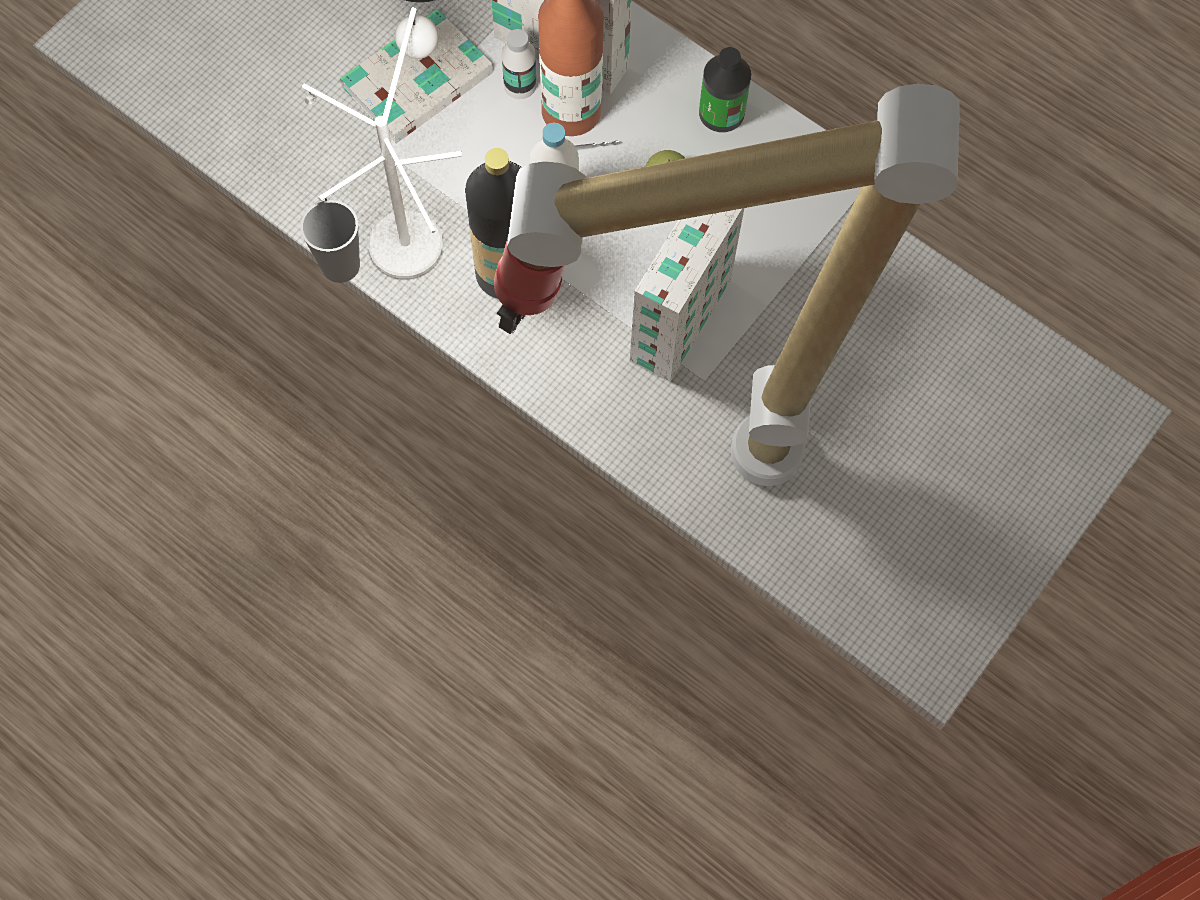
Which one is more distant from the lens: the point at (x=250, y=735) or the bottle at (x=519, y=65)? point at (x=250, y=735)
What's the straight distance from the book at (x=418, y=79) over to the box at (x=682, y=290) (centimeters)? Number only. 60
Depth-wise, the box at (x=682, y=290) or the book at (x=418, y=79): which comes first? box
What's the distance from my viewpoint to the point at (x=877, y=199) (centimeters)? Number only. 160
Please determine how far apart the bottle at (x=519, y=65) and the point at (x=570, y=191) are. [centimeters] Number only. 78
What distance is the point at (x=1053, y=524) from the camera at (centimeters)? Number only. 227
Compared to the point at (x=570, y=191), how much farther from the lens is the point at (x=1177, y=711) (centimeters)? Number only. 117
